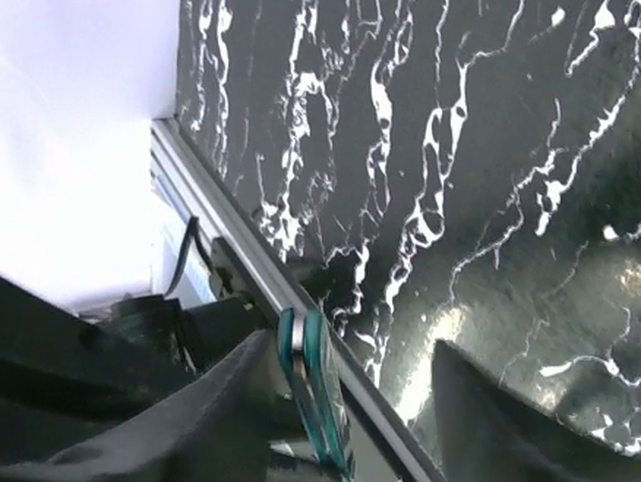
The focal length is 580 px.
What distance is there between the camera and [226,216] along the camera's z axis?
56.6 centimetres

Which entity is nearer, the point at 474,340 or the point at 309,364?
the point at 309,364

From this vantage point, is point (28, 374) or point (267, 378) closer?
point (267, 378)

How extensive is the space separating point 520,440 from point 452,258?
0.769ft

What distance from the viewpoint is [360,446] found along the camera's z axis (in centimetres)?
42.0

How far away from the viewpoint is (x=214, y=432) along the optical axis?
0.087 m

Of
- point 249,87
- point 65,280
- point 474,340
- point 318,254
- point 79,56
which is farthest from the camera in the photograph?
point 65,280

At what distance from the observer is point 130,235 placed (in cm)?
78.6

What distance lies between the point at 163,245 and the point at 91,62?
0.240 metres

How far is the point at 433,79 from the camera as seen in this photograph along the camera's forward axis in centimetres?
29.8

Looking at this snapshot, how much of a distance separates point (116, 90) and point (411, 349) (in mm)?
466

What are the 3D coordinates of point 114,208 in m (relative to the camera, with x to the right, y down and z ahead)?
(-0.261, -0.040, 0.748)

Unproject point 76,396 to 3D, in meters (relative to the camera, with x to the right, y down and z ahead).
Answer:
(-0.069, 0.044, 0.164)

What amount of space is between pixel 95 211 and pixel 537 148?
0.617 m

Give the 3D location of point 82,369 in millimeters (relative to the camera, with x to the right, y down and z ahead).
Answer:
(-66, 36, 161)

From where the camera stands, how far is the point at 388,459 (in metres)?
0.396

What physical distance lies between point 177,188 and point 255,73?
23.8 cm

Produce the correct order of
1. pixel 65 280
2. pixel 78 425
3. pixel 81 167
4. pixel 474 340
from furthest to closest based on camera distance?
pixel 65 280
pixel 81 167
pixel 474 340
pixel 78 425

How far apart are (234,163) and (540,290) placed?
33.7 cm

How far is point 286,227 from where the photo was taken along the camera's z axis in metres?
0.466

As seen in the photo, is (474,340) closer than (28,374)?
No

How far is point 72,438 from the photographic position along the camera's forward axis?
153 millimetres

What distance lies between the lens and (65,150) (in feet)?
2.178
